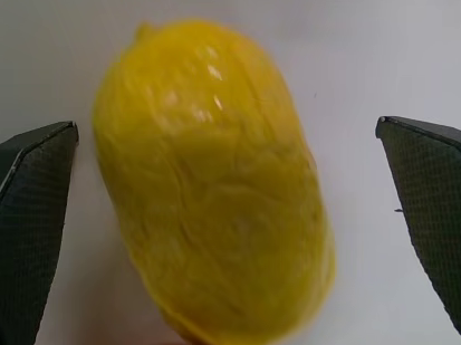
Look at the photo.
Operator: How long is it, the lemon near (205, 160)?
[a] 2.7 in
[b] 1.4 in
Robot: a
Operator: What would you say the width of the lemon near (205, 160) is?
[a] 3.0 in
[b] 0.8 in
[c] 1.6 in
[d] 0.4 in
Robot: c
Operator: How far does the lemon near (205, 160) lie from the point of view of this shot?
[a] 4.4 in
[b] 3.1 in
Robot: b
